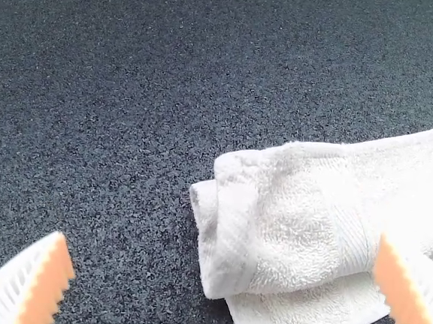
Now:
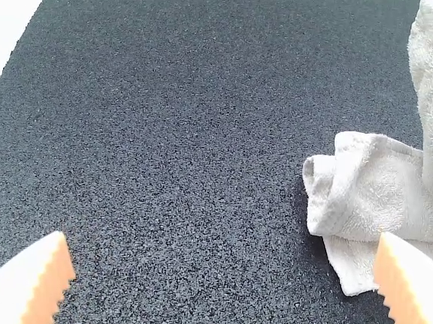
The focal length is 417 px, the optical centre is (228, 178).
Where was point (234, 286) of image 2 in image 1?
out of view
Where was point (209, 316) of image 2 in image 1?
out of view
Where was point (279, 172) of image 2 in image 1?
[159, 203]
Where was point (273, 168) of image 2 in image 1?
[150, 200]
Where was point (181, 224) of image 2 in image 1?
hidden
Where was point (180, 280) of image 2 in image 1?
out of view
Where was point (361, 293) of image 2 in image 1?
out of view
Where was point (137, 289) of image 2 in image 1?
out of view
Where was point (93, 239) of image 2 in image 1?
out of view
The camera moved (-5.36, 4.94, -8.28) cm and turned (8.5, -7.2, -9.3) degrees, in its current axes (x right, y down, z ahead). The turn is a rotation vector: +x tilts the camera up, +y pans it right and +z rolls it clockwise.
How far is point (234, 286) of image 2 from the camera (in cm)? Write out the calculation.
In image 1: out of view, so can't triangulate
Estimated depth ≈ 25.1 cm
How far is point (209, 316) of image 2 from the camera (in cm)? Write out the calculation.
In image 1: out of view, so can't triangulate
Estimated depth ≈ 23.7 cm
